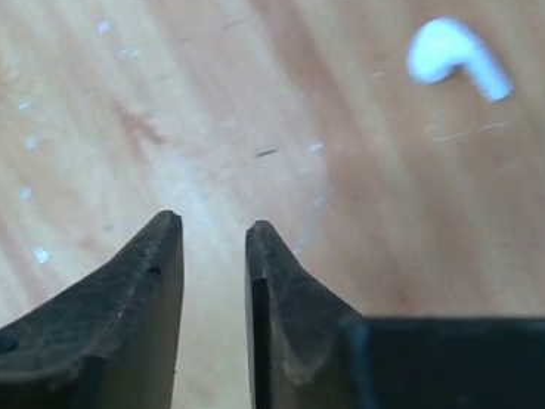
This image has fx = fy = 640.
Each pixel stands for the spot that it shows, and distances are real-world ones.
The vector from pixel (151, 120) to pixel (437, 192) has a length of 9.9 centimetres.
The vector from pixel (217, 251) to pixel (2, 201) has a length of 8.9 centimetres.
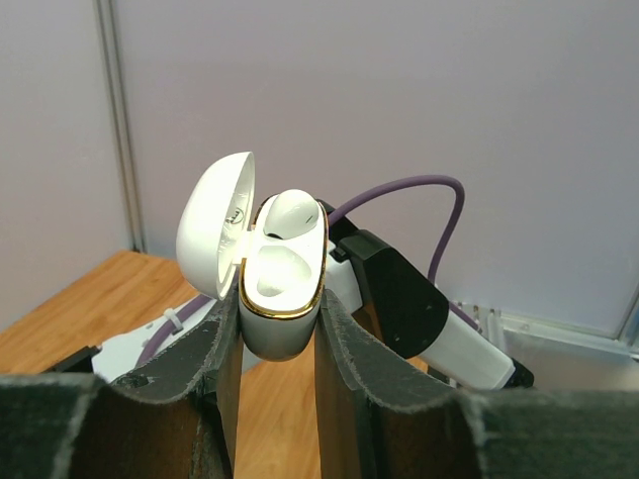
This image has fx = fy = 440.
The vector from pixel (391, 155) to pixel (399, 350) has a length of 52.0 centimetres.
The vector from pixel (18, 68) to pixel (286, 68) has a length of 44.2 centimetres.
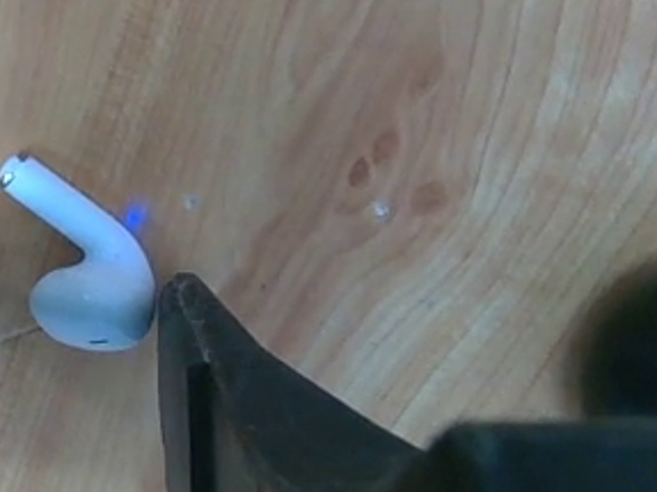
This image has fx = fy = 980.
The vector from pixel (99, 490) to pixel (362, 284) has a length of 5.6 centimetres.
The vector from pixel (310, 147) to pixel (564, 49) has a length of 3.8 centimetres.
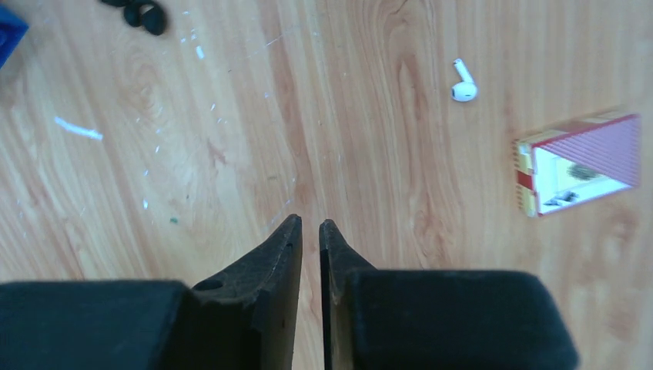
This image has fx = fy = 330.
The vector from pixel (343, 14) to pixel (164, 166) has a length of 17.5 centimetres.
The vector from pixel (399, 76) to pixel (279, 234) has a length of 18.2 centimetres.
